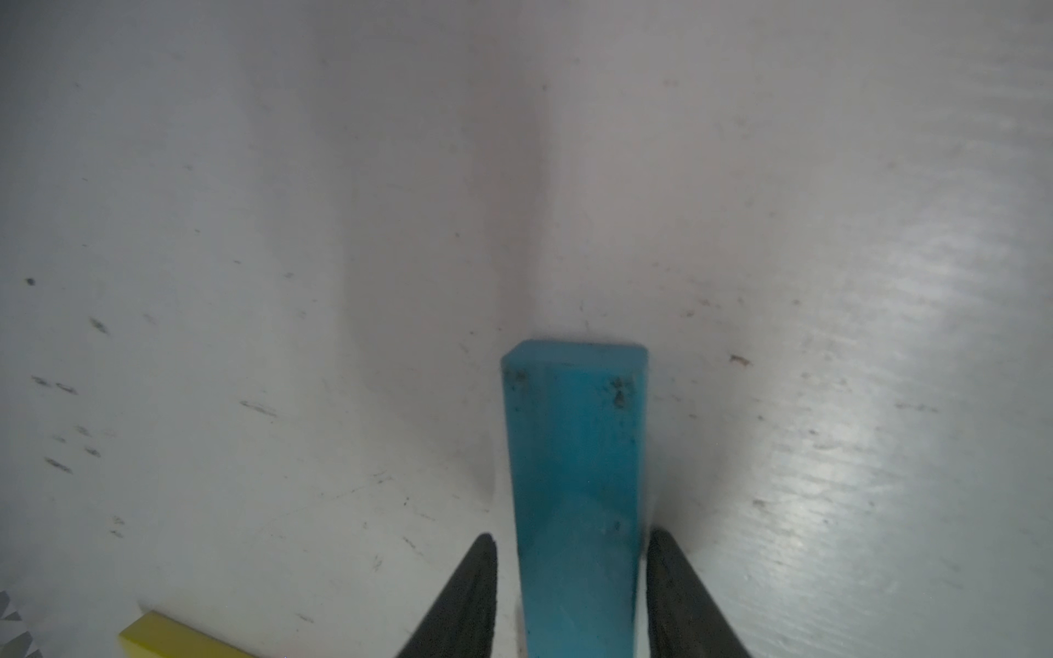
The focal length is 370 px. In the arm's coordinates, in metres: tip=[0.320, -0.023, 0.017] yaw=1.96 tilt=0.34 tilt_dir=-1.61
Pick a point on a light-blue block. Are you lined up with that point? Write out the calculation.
Light-blue block: at (576, 387)
Spot straight below the gripper: (565, 545)
Error right in the image ≈ 0.005 m
Error up in the image ≈ 0.048 m
Image right, in the arm's axes = (cos(yaw), sin(yaw)) = (cos(1.96), sin(1.96)) = (-0.379, 0.925)
Image up, in the arm's axes = (-sin(yaw), cos(yaw)) = (-0.925, -0.379)
Move = error right × image right + error up × image up = 0.005 × (-0.379, 0.925) + 0.048 × (-0.925, -0.379) = (-0.046, -0.014) m
New position = tip + move = (0.320, -0.023) + (-0.046, -0.014) = (0.274, -0.037) m
Length of the move = √((-0.046)² + (-0.014)²) = 0.048 m
Lined up (within 0.02 m)? 0.048 ≥ 0.02, so no
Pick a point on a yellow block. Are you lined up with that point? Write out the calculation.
Yellow block: at (155, 638)
Spot straight below the gripper: (565, 545)
Error right in the image ≈ -0.195 m
Error up in the image ≈ -0.103 m
Image right, in the arm's axes = (cos(yaw), sin(yaw)) = (cos(1.96), sin(1.96)) = (-0.379, 0.925)
Image up, in the arm's axes = (-sin(yaw), cos(yaw)) = (-0.925, -0.379)
Move = error right × image right + error up × image up = -0.195 × (-0.379, 0.925) + (-0.103) × (-0.925, -0.379) = (0.169, -0.141) m
New position = tip + move = (0.320, -0.023) + (0.169, -0.141) = (0.489, -0.164) m
Length of the move = √(0.169² + (-0.141)²) = 0.220 m
Lined up (within 0.02 m)? 0.220 ≥ 0.02, so no
